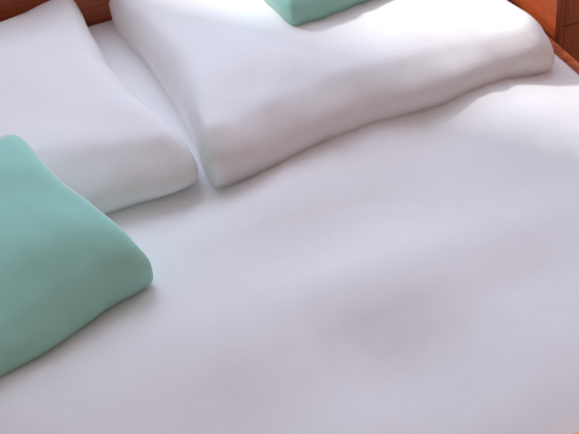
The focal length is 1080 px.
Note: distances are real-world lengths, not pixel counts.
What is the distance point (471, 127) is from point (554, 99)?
0.14 m

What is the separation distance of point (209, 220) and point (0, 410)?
401 millimetres

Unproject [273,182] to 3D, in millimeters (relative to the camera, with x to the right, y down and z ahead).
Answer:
(-23, -50, 1594)

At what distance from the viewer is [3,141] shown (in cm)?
155

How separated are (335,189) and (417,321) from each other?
0.29 meters

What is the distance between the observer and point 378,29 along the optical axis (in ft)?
5.72

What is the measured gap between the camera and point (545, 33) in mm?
1916

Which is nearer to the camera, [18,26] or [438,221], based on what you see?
[438,221]

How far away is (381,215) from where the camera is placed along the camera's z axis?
5.07ft

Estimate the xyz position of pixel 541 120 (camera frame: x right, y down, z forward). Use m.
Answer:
(0.39, -0.15, 1.63)

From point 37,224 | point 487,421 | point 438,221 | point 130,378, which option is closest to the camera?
point 487,421

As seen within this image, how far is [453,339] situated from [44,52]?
2.83ft

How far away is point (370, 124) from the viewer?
168 centimetres

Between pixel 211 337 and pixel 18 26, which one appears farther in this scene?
pixel 18 26

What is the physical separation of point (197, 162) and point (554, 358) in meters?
0.66

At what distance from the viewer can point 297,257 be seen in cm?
149

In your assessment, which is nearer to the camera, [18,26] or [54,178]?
[54,178]

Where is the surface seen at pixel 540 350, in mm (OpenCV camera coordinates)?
(307, 164, 1296)

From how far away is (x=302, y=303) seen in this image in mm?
1395

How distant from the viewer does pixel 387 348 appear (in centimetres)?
135

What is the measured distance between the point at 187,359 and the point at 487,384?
37 centimetres

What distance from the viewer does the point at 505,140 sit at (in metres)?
1.62

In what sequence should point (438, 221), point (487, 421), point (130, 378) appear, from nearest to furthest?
point (487, 421) < point (130, 378) < point (438, 221)
